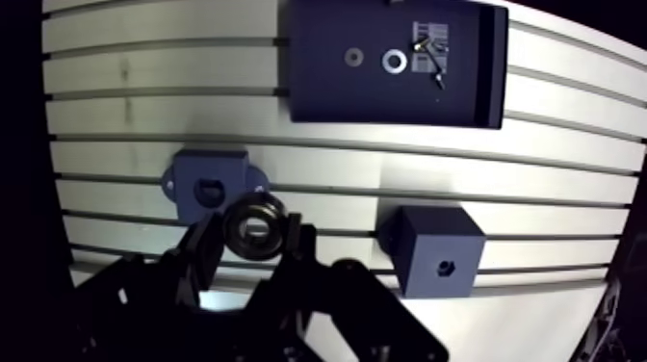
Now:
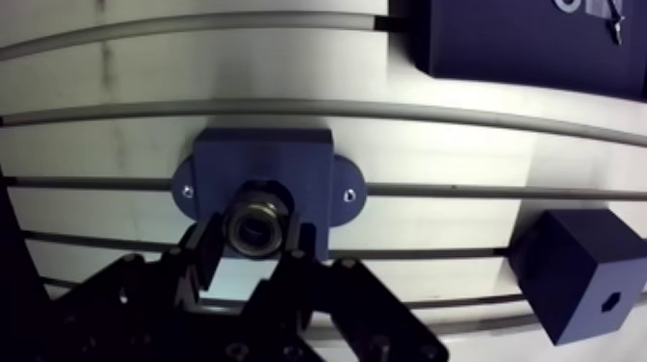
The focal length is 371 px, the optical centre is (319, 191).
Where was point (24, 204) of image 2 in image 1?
[65, 191]
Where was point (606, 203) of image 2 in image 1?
[458, 203]
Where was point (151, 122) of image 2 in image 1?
[151, 145]
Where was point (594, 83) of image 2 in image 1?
[425, 117]
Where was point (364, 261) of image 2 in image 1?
hidden
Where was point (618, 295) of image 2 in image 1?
[452, 264]
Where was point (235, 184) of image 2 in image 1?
[195, 180]
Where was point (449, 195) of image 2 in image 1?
[325, 193]
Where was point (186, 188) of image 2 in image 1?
[169, 183]
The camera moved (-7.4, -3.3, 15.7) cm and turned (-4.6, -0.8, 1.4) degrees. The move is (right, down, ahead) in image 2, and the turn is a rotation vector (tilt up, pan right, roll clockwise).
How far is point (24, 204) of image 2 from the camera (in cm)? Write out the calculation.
In image 1: (65, 191)
Lens distortion: too large to triangulate
Estimated depth ≈ 22.7 cm
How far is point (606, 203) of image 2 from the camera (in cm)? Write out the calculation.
In image 1: (458, 203)
Lens distortion: too large to triangulate
Estimated depth ≈ 23.8 cm
